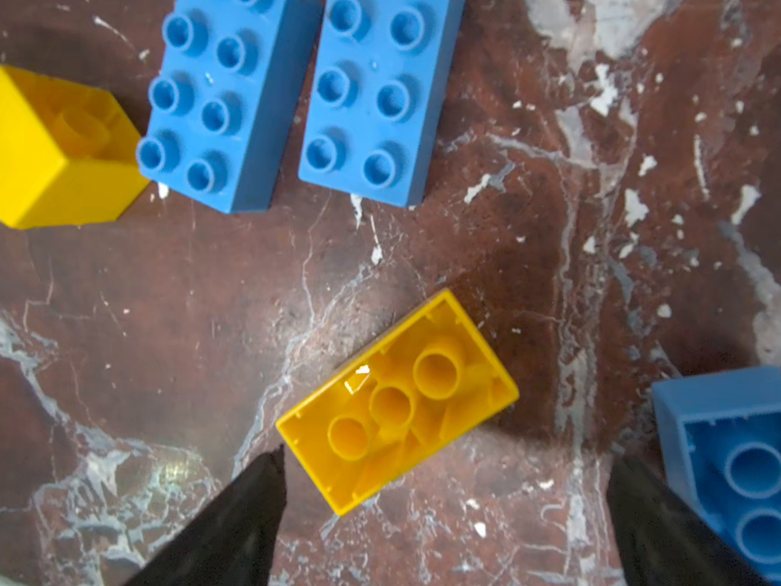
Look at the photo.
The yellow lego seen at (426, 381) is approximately 0.033 meters in width.
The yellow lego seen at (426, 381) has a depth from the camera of 0.109 meters.
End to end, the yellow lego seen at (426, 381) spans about 0.063 meters.
